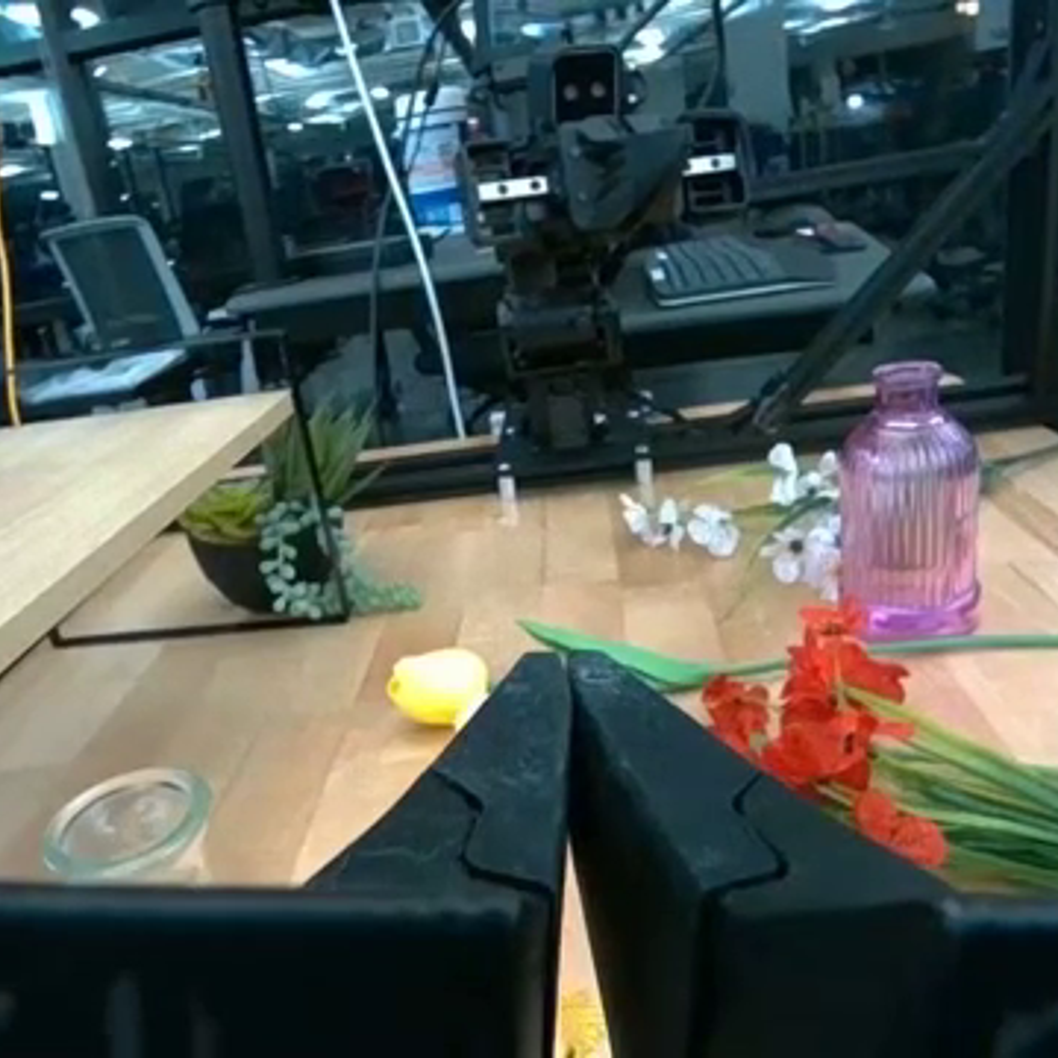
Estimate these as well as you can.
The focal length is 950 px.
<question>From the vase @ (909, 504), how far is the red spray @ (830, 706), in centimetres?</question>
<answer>13.3</answer>
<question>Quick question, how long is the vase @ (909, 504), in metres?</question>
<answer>0.129</answer>
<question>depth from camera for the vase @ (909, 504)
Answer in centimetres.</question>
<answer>43.8</answer>
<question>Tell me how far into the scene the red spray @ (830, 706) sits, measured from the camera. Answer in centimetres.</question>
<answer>35.6</answer>
